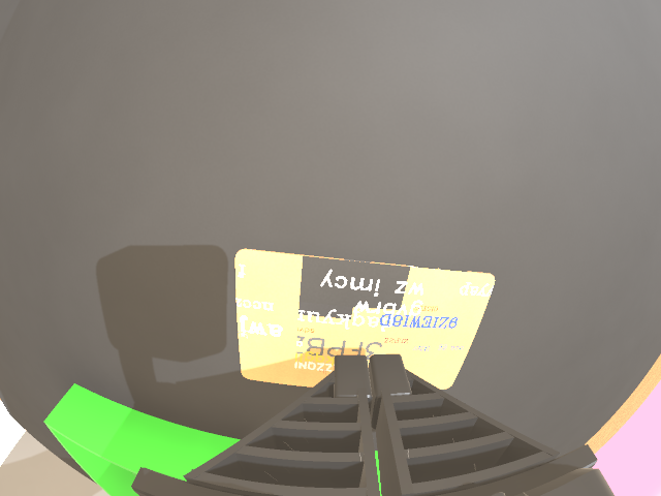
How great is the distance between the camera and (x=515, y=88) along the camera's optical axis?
66 mm

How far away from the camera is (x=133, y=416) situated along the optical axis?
10.9 cm

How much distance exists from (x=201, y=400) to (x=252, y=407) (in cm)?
2.4

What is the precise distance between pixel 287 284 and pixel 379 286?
0.028 meters

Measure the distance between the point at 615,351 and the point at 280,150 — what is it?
0.218m

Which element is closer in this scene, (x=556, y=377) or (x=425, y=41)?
(x=425, y=41)

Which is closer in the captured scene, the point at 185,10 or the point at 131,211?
the point at 185,10

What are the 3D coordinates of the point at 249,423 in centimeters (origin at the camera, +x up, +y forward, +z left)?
(-8.1, 11.1, 3.8)

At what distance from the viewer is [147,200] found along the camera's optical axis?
0.077 metres

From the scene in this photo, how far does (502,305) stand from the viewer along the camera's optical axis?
3.58 inches

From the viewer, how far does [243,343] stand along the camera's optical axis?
3.69 inches

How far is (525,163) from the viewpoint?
74 mm

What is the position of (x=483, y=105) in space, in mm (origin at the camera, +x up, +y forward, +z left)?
(42, 69, -45)

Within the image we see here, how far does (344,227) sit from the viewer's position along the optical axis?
0.266ft

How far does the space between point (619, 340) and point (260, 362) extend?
0.671 feet

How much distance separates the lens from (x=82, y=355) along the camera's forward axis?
102mm
